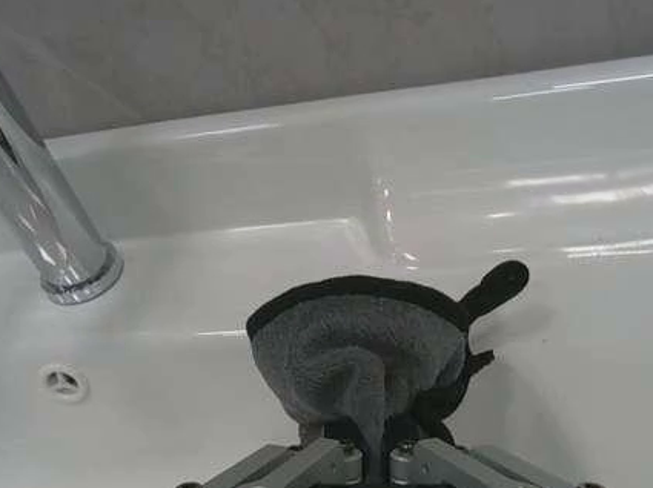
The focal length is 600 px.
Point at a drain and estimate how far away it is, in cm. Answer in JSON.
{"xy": [63, 382], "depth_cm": 35.4}
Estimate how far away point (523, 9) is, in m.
0.33
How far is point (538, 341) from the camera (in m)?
0.28
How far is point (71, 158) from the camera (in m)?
0.38
